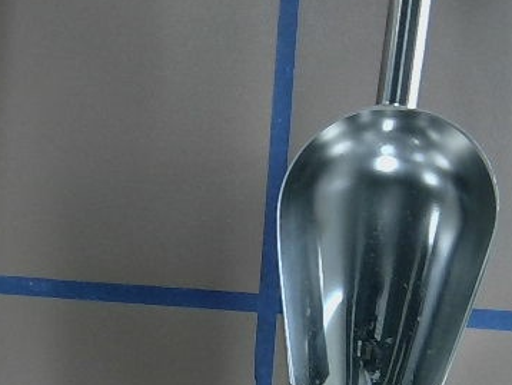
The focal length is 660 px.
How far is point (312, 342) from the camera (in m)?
0.320
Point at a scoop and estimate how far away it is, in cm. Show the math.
Pixel: (386, 272)
Edge pixels: (293, 162), (488, 162)
Span in pixels = 488 − 293 = 195 px
Physical span ≈ 8.4 cm
Distance from the camera = focal length × physical span / span in pixels = 660 × 8.4 / 195 = 28.4 cm
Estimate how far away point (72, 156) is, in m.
0.354
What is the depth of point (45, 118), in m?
0.355
